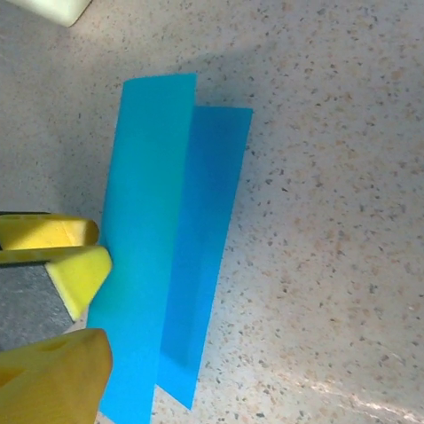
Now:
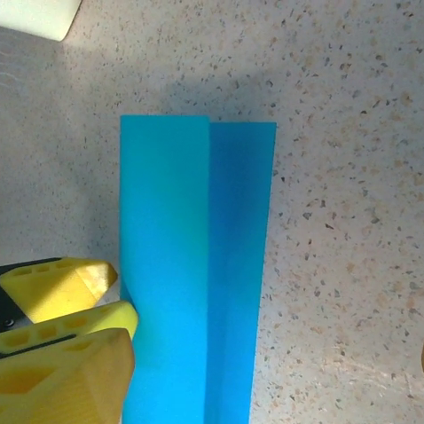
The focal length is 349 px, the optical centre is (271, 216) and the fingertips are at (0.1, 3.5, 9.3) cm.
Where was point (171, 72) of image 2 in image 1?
[170, 63]
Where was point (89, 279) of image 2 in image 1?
[70, 232]
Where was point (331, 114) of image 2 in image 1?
[295, 105]
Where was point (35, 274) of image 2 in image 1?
[22, 220]
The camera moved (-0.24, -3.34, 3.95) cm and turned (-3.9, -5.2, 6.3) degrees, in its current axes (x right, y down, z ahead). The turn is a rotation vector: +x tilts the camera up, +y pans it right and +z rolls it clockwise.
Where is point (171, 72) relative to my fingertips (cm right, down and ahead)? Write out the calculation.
In image 1: (170, 63)
Lens distortion: small
Without the rotation = (170, 63) rotated by (3.9, 5.2, -6.3) degrees = (183, 49)
Disparity in y = 49 - 72 = -23 px
Pixels from centre = 49 - 216 = -167 px
Depth = (focal length * move down - pixels from centre * move ahead) / disparity = (349 * (-3.34) - (-167) * 3.95) / (-23) = (-1165.66 - (-659.65)) / (-23) = -506.01 / (-23) = 22.0 cm
Right of the camera = (x - centre x) * depth / focal length = (171 - 271) * 22.0 / 349 = -6.3 cm
Down from the camera = (y - centre y) * depth / focal length = (72 - 216) * 22.0 / 349 = -9.1 cm
Offset = (right, down, depth) - fingertips = (-6.3, -9.1, 22.0) - (0.1, 3.5, 9.3) = (-6.4, -12.6, 12.7) cm
Between the fingers? no
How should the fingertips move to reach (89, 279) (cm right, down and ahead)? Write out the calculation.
In image 1: (70, 232)
Lens distortion: small
Without the rotation = (70, 232) rotated by (3.9, 5.2, -6.3) degrees = (112, 227)
Disparity in y = 227 - 279 = -52 px
Pixels from centre = 227 - 216 = 11 px
Depth = (focal length * move down - pixels from centre * move ahead) / disparity = (349 * (-3.34) - 11 * 3.95) / (-52) = (-1165.66 - 43.45) / (-52) = -1209.11 / (-52) = 23.3 cm
Right of the camera ~ -12.3 cm
Down from the camera ~ 4.3 cm
Offset = (right, down, depth) - fingertips = (-12.3, 4.3, 23.3) - (0.1, 3.5, 9.3) = (-12.4, 0.8, 14.0) cm
Between the fingers? no
